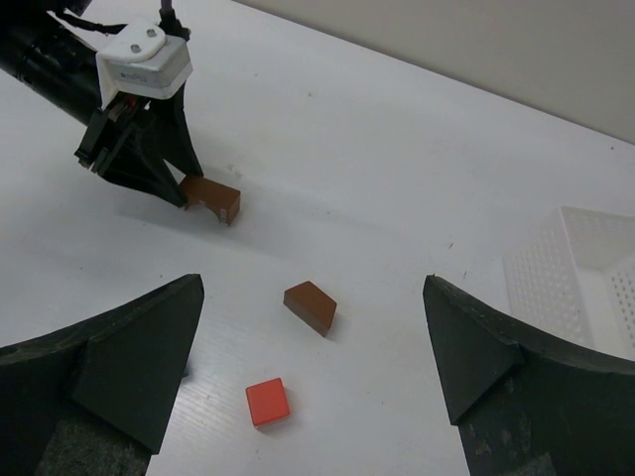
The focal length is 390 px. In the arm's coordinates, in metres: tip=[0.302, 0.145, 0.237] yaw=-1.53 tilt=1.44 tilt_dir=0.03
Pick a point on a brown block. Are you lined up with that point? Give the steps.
Brown block: pixel (308, 301)
Going straight down, the gripper lands at: (294, 394)
Gap right in the picture ≈ 0.008 m
Gap up in the picture ≈ 0.074 m
Picture right, in the arm's axes = (cos(yaw), sin(yaw)) = (cos(-1.53), sin(-1.53)) = (0.041, -0.999)
Picture up, in the arm's axes = (-sin(yaw), cos(yaw)) = (0.999, 0.041)
Move = gap right × picture right + gap up × picture up = 0.008 × (0.041, -0.999) + 0.074 × (0.999, 0.041) = (0.074, -0.005) m
Target = tip + move = (0.302, 0.145) + (0.074, -0.005) = (0.376, 0.140) m
Distance to move = √(0.074² + (-0.005)²) = 0.074 m
Lined up (within 0.02 m)? 0.074 ≥ 0.02, so no
